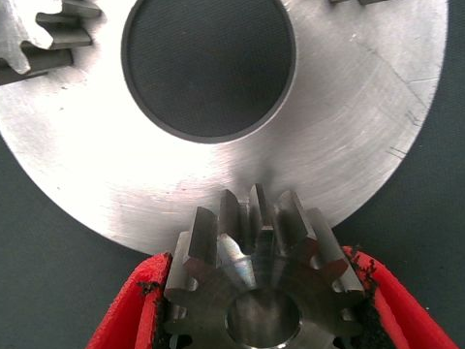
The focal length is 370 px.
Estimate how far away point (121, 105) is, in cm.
11.1
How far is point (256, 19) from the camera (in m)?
0.109
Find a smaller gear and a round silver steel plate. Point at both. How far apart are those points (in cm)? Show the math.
Smaller gear: pixel (263, 284), depth ≈ 7.5 cm
Round silver steel plate: pixel (130, 179), depth ≈ 11.9 cm
Difference across the image ≈ 4.3 cm
Depth difference = 11.9 - 7.5 = 4.4 cm
Distance = √(difference across the image² + depth difference²) = √(4.3² + 4.4²) = 6.2 cm
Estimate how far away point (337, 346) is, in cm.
8.2
